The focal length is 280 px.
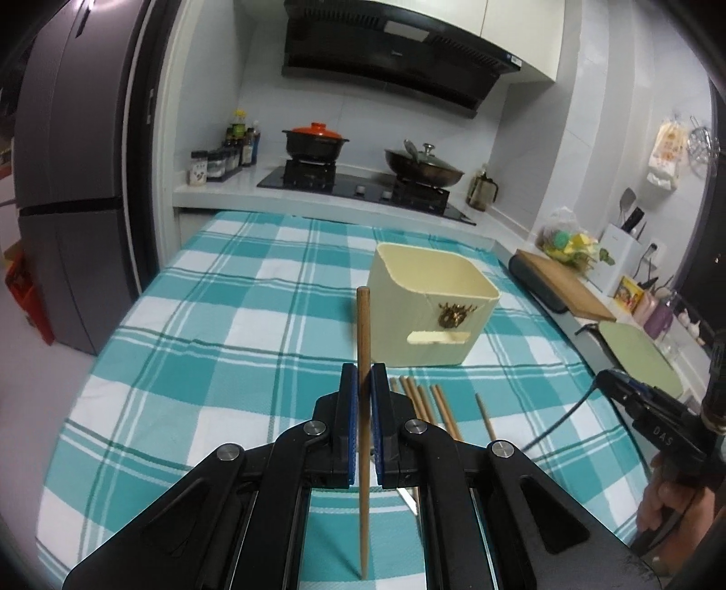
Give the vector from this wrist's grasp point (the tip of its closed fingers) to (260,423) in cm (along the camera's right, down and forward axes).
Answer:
(-10.5, 9.4, 13.1)

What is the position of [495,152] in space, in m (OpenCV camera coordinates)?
(0.681, -0.750, 1.157)

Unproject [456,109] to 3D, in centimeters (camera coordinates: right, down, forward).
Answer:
(46.1, -92.1, 106.6)

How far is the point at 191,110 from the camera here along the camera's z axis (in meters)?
0.587

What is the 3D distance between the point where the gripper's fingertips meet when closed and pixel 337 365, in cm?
23.2

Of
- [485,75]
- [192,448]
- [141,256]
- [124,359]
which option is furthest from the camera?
[485,75]

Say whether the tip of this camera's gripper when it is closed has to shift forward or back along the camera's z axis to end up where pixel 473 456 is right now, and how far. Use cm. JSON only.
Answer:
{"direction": "back", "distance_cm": 6.7}

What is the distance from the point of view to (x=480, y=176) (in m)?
1.170

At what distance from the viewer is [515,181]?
102.3 centimetres

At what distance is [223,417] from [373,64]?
1.223m

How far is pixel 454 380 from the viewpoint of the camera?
0.373 metres

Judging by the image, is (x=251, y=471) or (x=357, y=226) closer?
(x=251, y=471)

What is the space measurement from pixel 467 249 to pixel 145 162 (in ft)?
3.231

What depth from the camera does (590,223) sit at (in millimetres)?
796

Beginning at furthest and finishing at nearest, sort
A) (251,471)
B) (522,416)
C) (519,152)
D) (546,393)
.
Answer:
(519,152), (546,393), (522,416), (251,471)

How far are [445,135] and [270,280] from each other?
116.3cm

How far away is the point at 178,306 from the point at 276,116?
106.9 cm

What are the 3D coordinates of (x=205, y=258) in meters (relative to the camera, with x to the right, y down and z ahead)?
(-0.311, -0.085, 0.496)

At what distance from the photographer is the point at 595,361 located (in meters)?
0.424

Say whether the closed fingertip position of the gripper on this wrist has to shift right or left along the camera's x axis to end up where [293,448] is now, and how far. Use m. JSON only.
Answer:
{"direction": "left", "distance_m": 0.017}

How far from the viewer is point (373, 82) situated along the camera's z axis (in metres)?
0.976

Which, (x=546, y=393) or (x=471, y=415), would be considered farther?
(x=546, y=393)

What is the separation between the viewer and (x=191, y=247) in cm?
52.0

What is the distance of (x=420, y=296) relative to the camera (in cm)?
30.6

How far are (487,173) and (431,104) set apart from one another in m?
0.451

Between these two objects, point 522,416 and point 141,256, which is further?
point 141,256

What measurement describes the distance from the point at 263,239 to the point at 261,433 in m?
0.464
